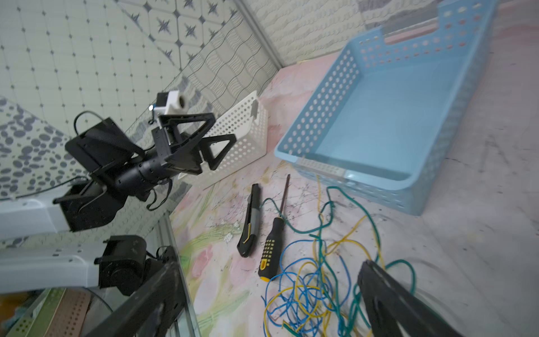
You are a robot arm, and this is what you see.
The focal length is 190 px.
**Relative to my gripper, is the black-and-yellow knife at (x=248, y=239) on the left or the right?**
left

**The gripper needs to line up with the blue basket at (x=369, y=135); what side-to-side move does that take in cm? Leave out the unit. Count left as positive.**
-17.4

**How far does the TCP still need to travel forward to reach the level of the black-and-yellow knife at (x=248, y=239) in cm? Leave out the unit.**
18.4

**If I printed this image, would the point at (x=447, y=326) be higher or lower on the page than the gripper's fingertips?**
lower

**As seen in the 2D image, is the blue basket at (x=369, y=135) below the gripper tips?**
no

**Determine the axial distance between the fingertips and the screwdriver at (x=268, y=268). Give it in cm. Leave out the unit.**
12.2

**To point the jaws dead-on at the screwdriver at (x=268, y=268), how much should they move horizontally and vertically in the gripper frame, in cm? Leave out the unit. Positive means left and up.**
[-0.1, -16.3]

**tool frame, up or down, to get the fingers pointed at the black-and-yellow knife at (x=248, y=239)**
down

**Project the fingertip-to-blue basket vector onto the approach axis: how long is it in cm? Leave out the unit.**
25.1

